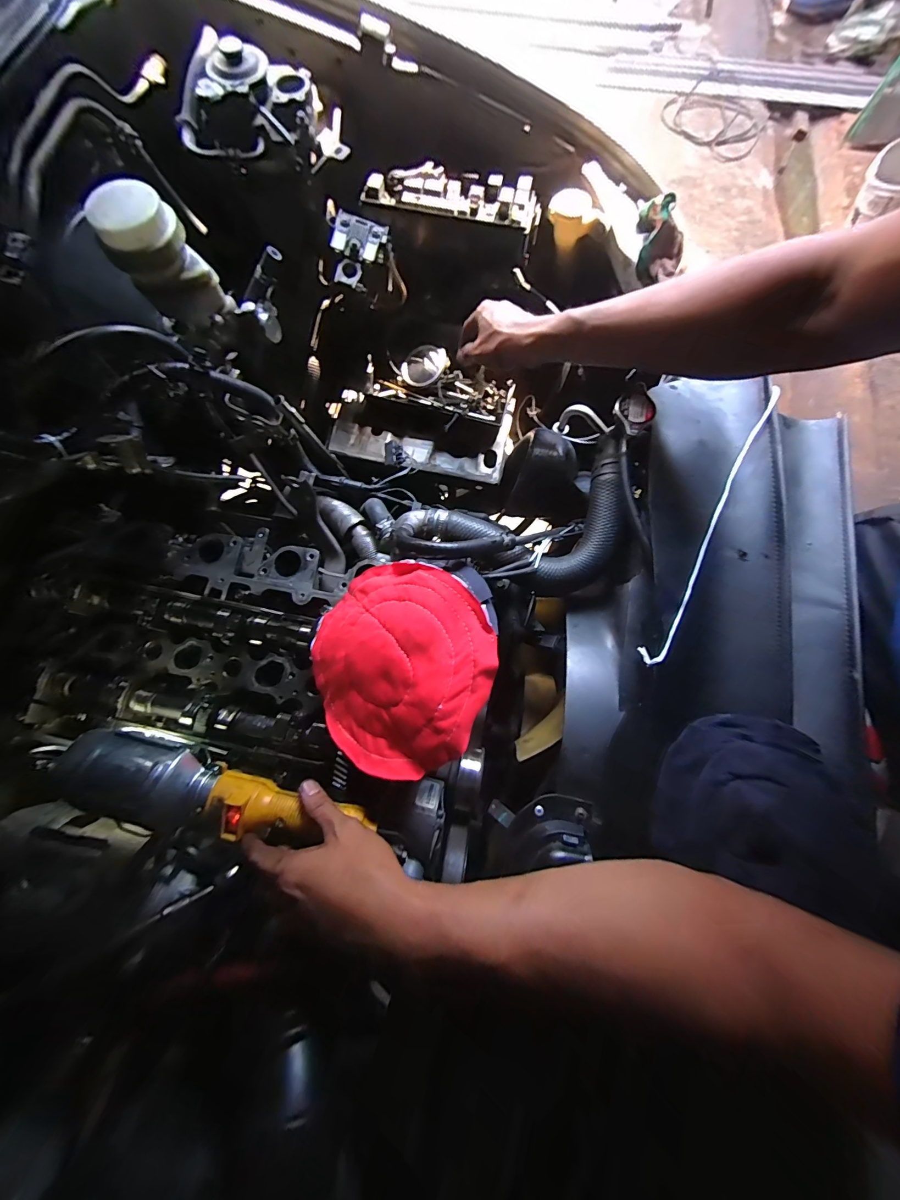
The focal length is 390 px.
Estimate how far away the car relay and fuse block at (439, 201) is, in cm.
51.2
